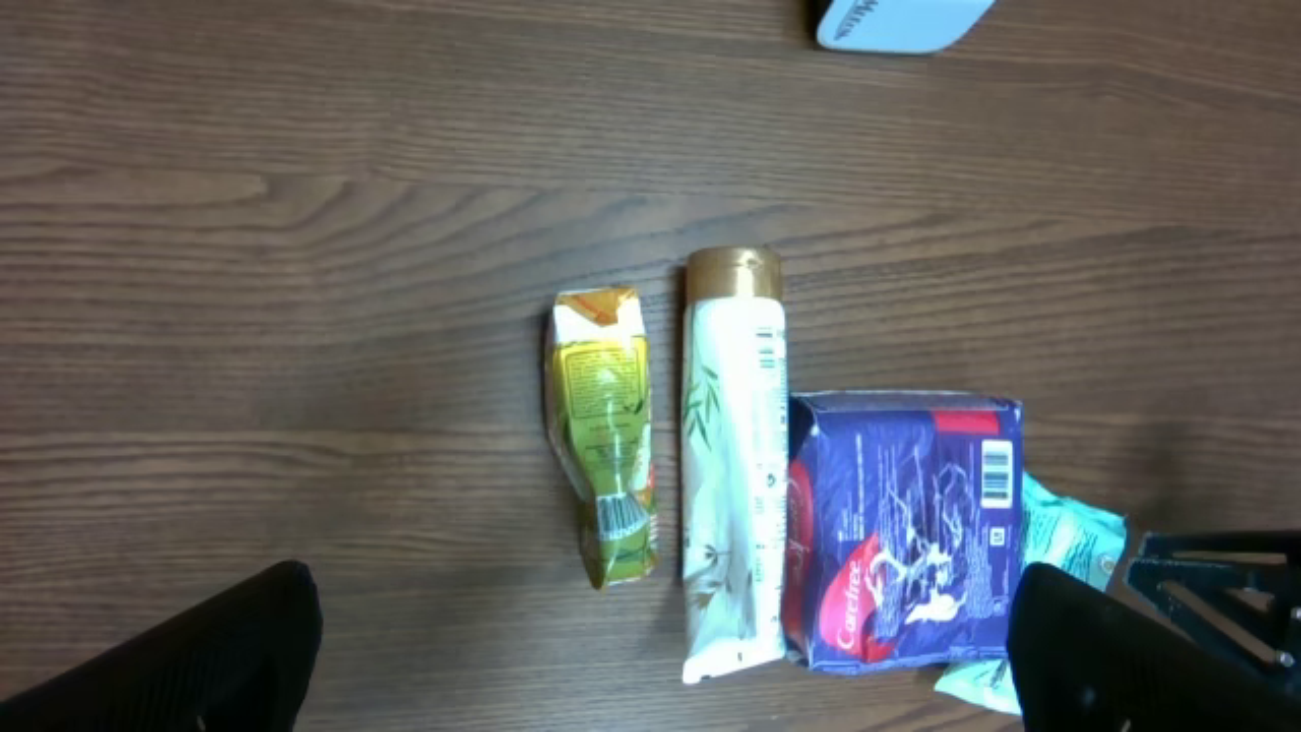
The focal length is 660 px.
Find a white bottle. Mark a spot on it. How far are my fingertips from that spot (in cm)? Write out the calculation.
Where the fingertips would meet: at (645, 602), depth ≈ 9.5 cm
White bottle: at (734, 362), depth ≈ 30.7 cm
Ahead = object depth − fingertip depth = 30.7 − 9.5 = 21.2 cm
Right of the fingertips ≈ 3.9 cm
Down from the fingertips ≈ -3.6 cm
Total distance = √(ahead² + right² + down²) = √(21.2² + 3.9² + (-3.6)²) = 21.9 cm
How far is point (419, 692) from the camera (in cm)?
32.2
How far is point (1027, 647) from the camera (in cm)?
8.3
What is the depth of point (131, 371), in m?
0.303
